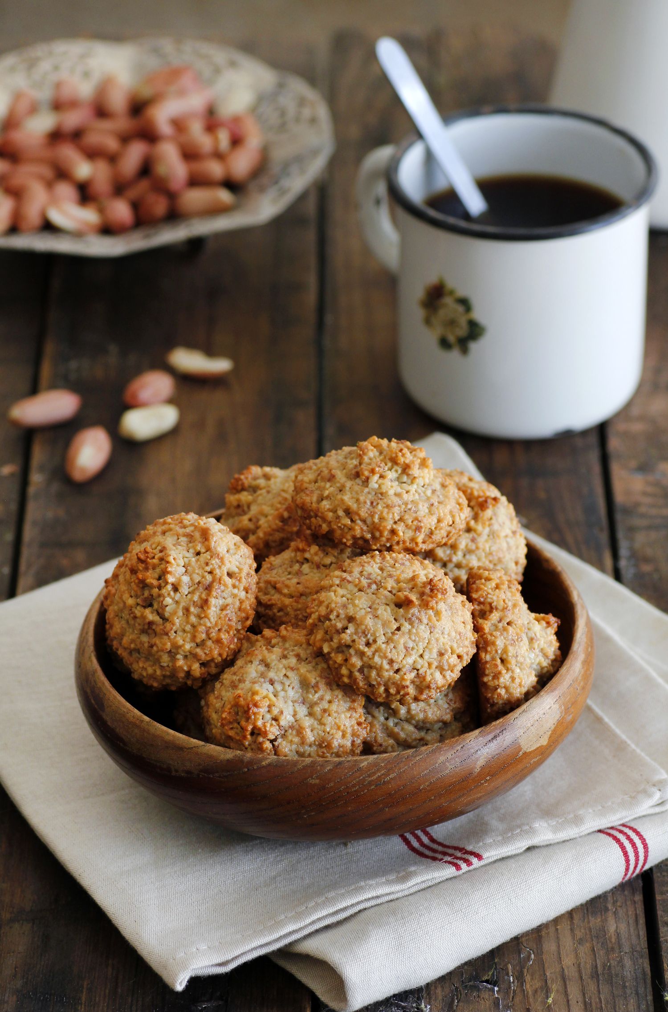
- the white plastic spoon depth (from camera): 58.6 centimeters
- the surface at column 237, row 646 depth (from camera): 43.3 centimeters
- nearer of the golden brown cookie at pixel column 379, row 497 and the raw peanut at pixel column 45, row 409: The golden brown cookie
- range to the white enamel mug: 55.7 centimeters
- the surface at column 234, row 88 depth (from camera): 71.6 centimeters
